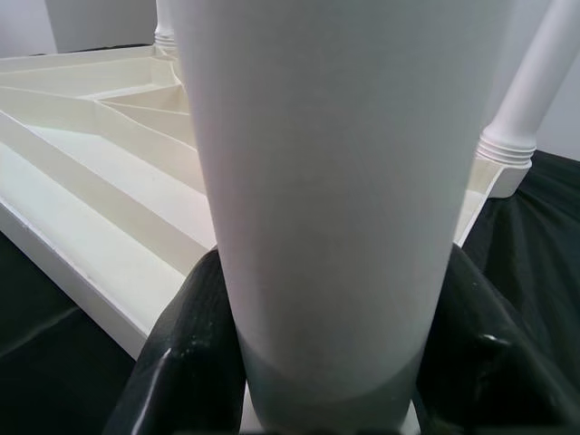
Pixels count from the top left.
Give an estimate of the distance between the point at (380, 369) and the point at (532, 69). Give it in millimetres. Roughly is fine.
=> about 351 mm
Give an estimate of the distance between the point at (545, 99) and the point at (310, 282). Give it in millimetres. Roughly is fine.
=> about 362 mm
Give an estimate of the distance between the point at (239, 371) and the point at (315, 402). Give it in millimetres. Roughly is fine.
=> about 14 mm
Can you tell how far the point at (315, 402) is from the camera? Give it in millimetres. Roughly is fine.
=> about 61 mm
